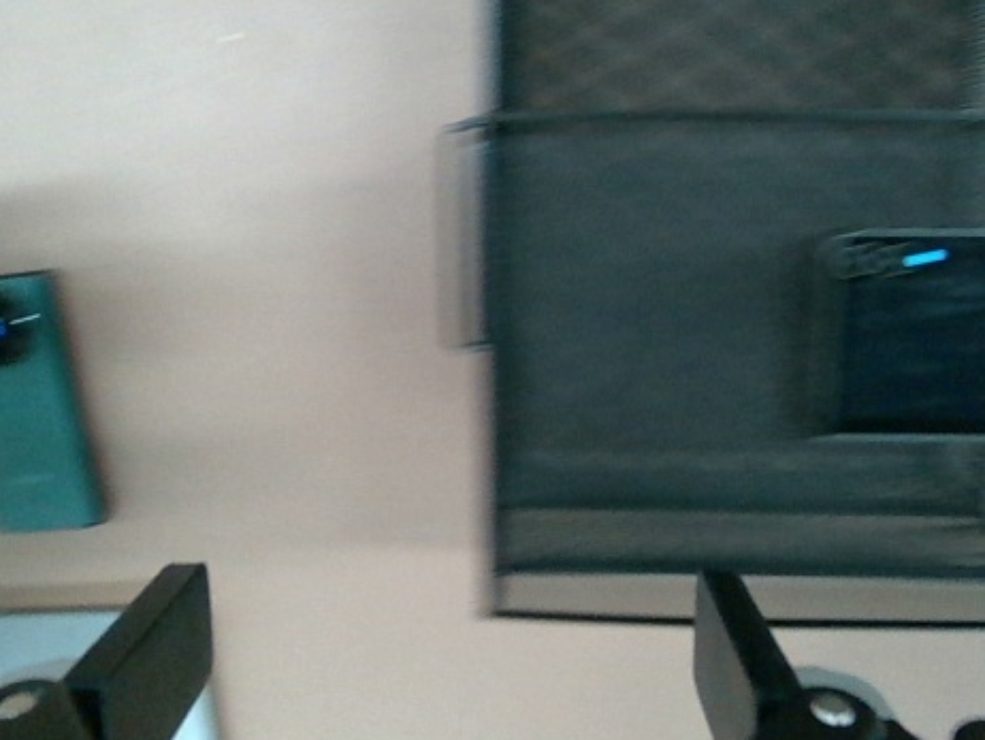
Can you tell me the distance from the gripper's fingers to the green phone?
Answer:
Close to 42 centimeters.
